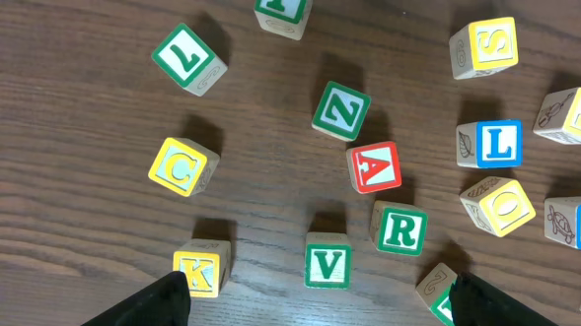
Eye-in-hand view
**Question:** Someone faces the lens and wants the light-wood cube at pixel <202, 257>. Starting from the yellow-faced cube at pixel <496, 202>, which way should they reach, their right or left?
**Answer:** right

**Question:** Reading the photo as a north-up map, which of the yellow-faced cube at pixel <496, 202> or the light-wood cube at pixel <202, 257> would you reach first when walking in from its southern edge?
**Answer:** the light-wood cube

**Question:** From the camera's view, the light-wood cube at pixel <202, 257> is on which side of the yellow-faced cube at pixel <496, 202>: right or left?
**Answer:** left

**Question:** If the photo were rotated 90 degrees clockwise, which would be further left: the yellow-faced cube at pixel <496, 202> or the light-wood cube at pixel <202, 257>?
**Answer:** the light-wood cube

